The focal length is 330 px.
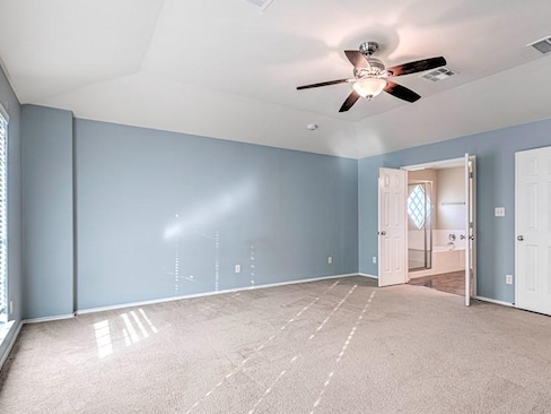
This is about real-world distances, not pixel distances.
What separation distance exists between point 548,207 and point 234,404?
163 inches

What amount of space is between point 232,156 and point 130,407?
12.5ft

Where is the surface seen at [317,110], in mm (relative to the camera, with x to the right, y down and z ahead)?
(632, -1404, 4838)

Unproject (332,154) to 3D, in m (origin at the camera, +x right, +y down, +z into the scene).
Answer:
(1.11, -1.01, 6.34)

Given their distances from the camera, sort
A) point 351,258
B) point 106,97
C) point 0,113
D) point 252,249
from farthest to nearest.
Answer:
point 351,258, point 252,249, point 106,97, point 0,113

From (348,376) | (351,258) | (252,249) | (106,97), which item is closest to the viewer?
(348,376)

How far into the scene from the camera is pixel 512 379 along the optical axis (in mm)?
2252

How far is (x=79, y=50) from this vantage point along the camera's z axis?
2964mm

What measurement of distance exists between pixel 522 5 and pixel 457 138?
9.30ft

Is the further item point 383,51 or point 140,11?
point 383,51

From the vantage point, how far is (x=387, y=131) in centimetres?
538

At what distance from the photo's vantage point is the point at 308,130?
5404mm

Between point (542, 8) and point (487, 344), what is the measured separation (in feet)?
9.20

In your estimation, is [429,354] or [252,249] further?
[252,249]

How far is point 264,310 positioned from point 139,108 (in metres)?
2.97

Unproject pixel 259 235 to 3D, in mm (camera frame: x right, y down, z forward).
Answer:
(-256, 485, 5549)

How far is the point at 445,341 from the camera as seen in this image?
9.92 ft

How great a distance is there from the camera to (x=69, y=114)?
414cm

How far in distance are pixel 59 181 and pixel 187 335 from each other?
2353 mm

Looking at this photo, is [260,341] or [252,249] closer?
[260,341]

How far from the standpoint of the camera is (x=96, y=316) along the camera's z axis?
4110 mm

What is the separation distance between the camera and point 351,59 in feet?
8.36

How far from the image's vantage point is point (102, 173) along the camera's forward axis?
444cm
